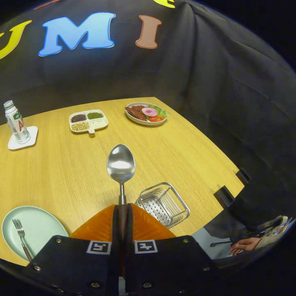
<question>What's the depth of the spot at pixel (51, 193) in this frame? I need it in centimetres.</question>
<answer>25.9 centimetres.</answer>
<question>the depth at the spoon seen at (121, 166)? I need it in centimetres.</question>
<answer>17.0 centimetres.</answer>
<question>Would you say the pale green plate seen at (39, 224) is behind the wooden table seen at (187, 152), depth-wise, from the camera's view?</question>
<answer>No.</answer>
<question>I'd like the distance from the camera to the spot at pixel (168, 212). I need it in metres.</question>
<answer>0.292 metres.</answer>
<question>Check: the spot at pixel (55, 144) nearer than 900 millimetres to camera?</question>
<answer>Yes.</answer>
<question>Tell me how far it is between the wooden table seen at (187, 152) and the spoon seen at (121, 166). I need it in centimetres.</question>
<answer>36.5 centimetres.</answer>
